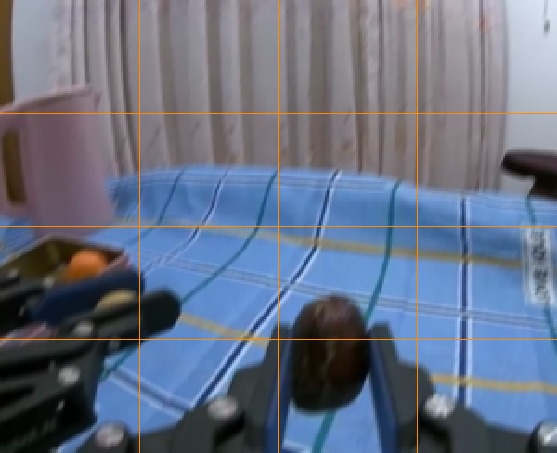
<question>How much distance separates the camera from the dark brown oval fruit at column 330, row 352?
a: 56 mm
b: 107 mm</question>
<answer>b</answer>
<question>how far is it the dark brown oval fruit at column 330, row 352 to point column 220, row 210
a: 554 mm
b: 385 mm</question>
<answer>b</answer>
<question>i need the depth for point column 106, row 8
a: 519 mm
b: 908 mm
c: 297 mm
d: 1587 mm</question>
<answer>b</answer>
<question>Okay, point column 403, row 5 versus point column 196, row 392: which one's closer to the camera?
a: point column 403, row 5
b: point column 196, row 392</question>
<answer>b</answer>
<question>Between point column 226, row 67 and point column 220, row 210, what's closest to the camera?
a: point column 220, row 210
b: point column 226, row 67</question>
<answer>a</answer>
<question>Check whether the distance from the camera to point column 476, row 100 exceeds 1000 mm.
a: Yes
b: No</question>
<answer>a</answer>
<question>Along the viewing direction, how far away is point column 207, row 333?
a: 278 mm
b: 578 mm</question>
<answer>a</answer>
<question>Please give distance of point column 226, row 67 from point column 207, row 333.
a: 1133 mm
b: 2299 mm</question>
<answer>a</answer>
